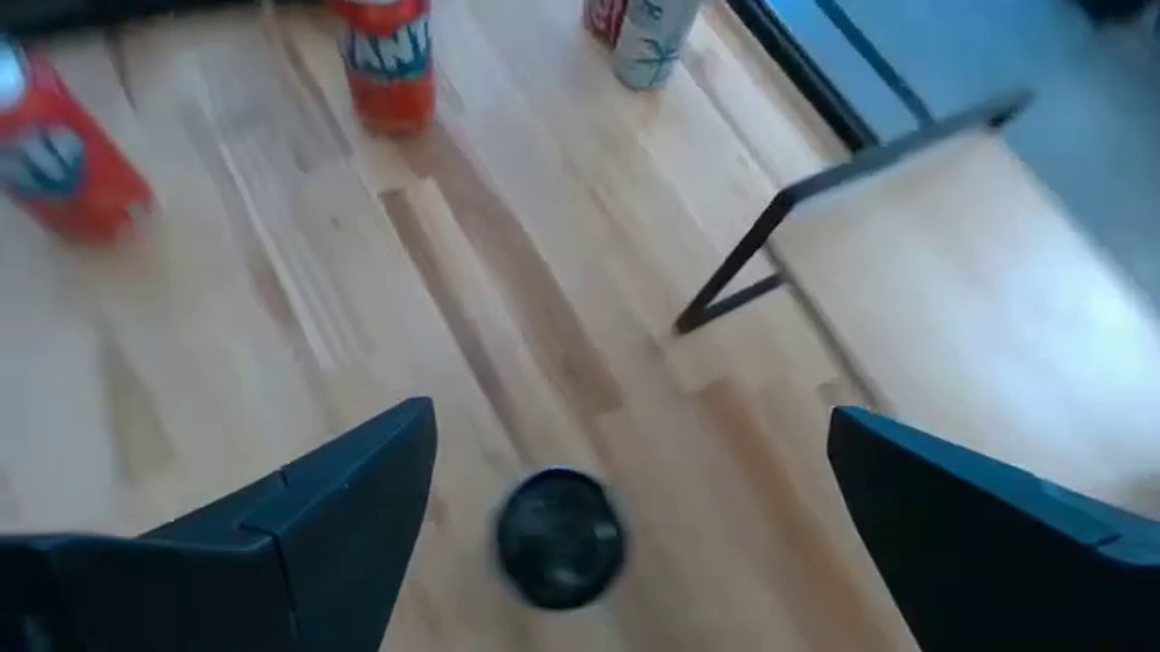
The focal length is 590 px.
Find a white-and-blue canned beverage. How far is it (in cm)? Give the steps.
Position in the image: (649, 33)
Endpoints: (620, 31), (681, 48)
Apparent size = sqrt((681 - 620)^2 + (48 - 31)^2) = 63 px
Real size: about 5.4 cm
Distance from the camera = focal length * real size / apparent size = 590 * 5.4 / 63 = 50.6 cm
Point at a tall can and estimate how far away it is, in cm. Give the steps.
Position in the image: (385, 46)
Endpoints: (347, 68), (432, 62)
Apparent size = sqrt((432 - 347)^2 + (68 - 62)^2) = 85 px
Real size: about 5.8 cm
Distance from the camera = focal length * real size / apparent size = 590 * 5.8 / 85 = 40.3 cm
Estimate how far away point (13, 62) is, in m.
0.304
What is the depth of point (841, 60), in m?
1.894
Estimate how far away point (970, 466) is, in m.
0.079
